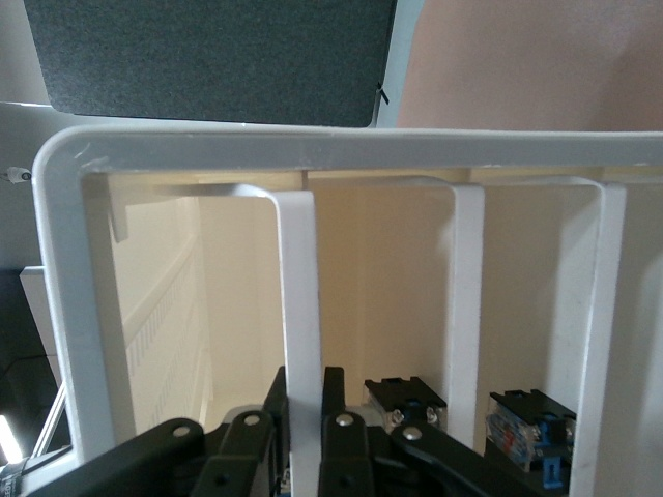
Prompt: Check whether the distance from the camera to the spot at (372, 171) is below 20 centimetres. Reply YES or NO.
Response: YES

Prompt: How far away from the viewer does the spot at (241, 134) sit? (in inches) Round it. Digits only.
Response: 5

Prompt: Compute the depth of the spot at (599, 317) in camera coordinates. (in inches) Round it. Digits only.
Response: 7

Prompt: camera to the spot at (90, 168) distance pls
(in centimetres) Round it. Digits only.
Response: 11

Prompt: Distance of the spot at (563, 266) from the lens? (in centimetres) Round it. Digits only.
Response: 19

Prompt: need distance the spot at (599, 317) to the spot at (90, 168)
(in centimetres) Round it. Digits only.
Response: 20

